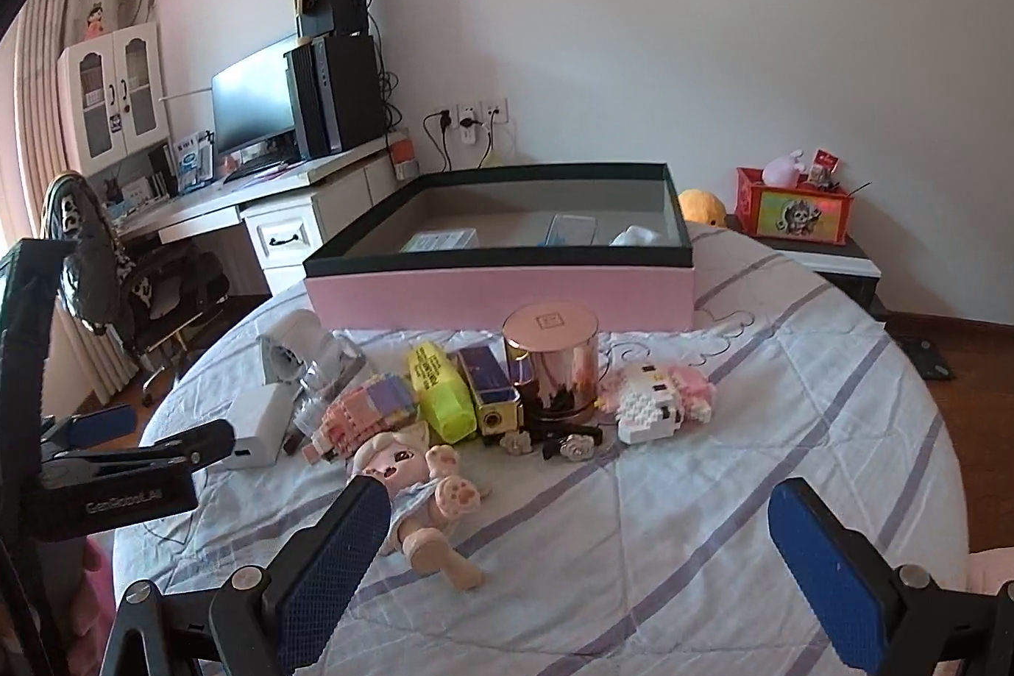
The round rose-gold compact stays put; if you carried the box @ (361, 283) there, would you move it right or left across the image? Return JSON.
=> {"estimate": "right"}
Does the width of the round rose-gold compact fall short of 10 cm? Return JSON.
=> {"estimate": true}
